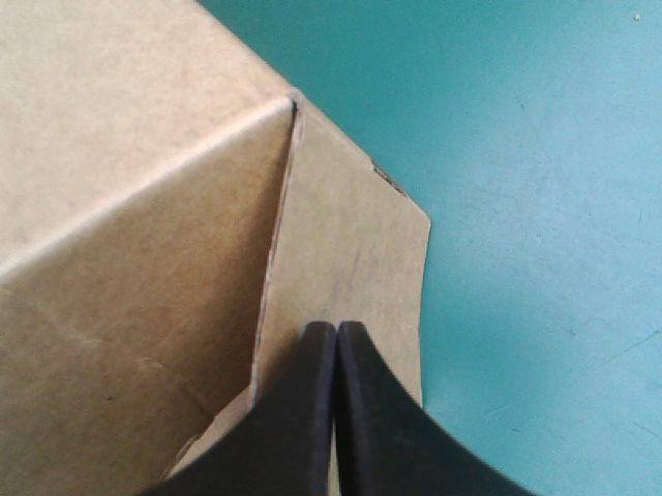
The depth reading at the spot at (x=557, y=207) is 26.3 centimeters.
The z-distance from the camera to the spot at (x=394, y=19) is 30.1 centimeters.
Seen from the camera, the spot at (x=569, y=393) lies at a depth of 25.1 centimeters.
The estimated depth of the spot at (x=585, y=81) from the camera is 26.6 centimeters.
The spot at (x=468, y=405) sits 26.4 centimeters from the camera.
